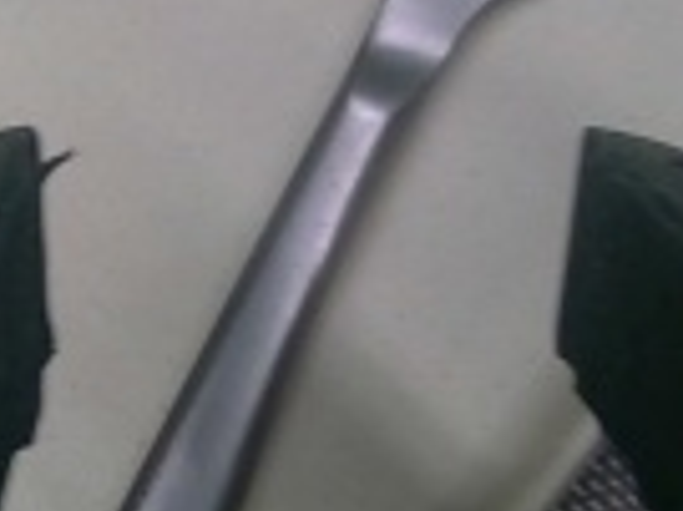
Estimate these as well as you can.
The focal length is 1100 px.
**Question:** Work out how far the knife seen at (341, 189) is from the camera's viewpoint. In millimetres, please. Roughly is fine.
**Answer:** 146

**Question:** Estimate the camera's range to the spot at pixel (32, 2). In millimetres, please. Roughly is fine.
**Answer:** 157

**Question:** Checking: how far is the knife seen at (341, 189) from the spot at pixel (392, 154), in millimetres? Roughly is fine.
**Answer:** 9

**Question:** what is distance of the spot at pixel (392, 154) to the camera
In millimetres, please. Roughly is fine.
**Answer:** 150

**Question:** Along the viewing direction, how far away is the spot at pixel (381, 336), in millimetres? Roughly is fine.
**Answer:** 145

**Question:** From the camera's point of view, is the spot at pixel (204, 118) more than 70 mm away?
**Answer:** Yes.

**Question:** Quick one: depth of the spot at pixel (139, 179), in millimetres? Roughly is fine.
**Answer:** 150

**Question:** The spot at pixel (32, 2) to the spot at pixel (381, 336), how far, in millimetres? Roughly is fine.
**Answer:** 70

